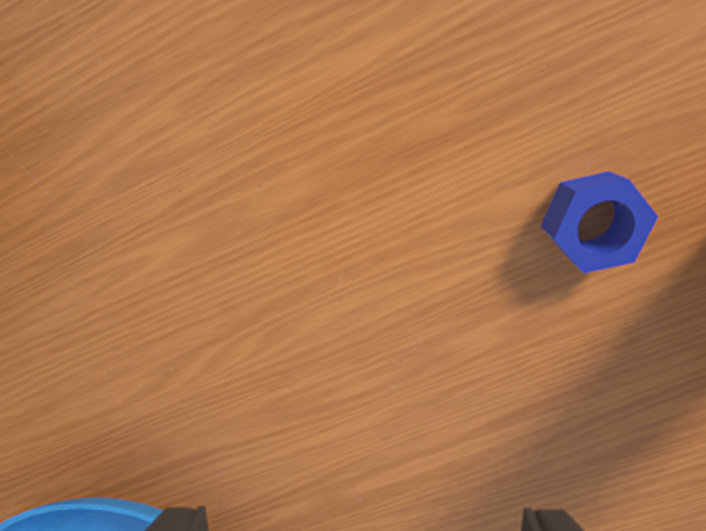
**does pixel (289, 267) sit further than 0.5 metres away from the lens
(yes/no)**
no

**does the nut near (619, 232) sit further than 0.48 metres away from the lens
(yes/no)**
no

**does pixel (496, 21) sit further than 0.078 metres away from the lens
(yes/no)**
yes

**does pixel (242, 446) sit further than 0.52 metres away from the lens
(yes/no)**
no

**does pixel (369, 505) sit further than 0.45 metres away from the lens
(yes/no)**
no

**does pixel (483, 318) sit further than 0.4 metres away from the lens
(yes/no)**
no

